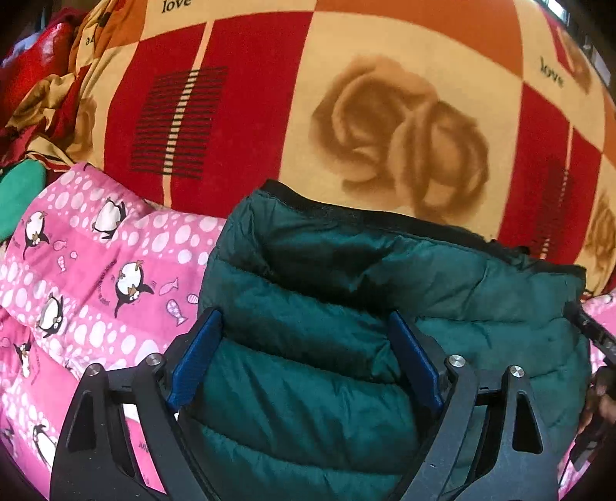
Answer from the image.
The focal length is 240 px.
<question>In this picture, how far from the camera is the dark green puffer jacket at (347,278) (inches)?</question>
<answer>Roughly 4.8 inches</answer>
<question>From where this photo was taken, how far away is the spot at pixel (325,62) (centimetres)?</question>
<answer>Roughly 17.8 centimetres</answer>
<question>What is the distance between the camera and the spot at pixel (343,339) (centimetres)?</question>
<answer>Roughly 10.6 centimetres</answer>
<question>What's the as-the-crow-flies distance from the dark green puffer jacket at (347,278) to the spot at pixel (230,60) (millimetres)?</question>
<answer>Roughly 260 millimetres</answer>
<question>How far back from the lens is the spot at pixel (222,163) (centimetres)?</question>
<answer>Roughly 22.5 centimetres</answer>
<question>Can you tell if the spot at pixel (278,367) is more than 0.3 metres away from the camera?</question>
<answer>No</answer>
